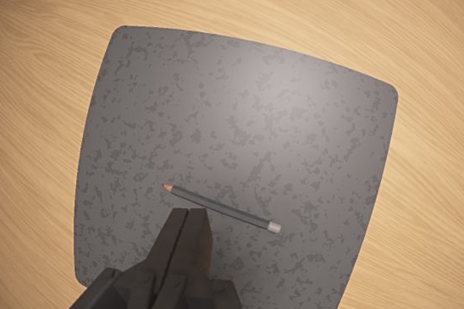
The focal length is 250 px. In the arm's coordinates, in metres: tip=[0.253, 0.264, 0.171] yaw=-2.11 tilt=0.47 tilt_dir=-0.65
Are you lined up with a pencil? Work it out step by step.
Pencil: pixel (223, 208)
Spot straight below the gripper: (222, 192)
Gap right in the picture ≈ 0.001 m
Gap up in the picture ≈ -0.013 m
Picture right, in the arm's axes = (cos(yaw), sin(yaw)) = (cos(-2.11), sin(-2.11)) = (-0.513, -0.858)
Picture up, in the arm's axes = (-sin(yaw), cos(yaw)) = (0.858, -0.513)
Move = gap right × picture right + gap up × picture up = 0.001 × (-0.513, -0.858) + (-0.013) × (0.858, -0.513) = (-0.012, 0.006) m
Goal = tip + move = (0.253, 0.264) + (-0.012, 0.006) = (0.241, 0.270) m
Length of the move = √((-0.012)² + 0.006²) = 0.013 m
Lined up (within 0.02 m)? 0.013 < 0.02, so yes
